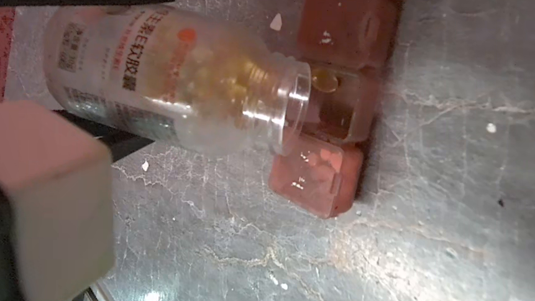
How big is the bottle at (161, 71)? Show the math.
Actual size ≈ 9.7 cm
Edge pixels: (43, 39), (305, 112)
Size in pixels = √((305 - 43)² + (112 - 39)²) = 272 px
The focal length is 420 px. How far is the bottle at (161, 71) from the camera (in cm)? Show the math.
Distance = focal length · actual size / size in pixels = 420 · 9.7 / 272 = 15.0 cm
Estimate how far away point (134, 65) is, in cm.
14.7
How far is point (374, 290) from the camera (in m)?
0.18
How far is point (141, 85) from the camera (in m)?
0.15
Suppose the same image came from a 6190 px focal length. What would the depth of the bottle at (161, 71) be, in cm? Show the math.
Distance = focal length · actual size / size in pixels = 6190 · 9.7 / 272 = 220.7 cm
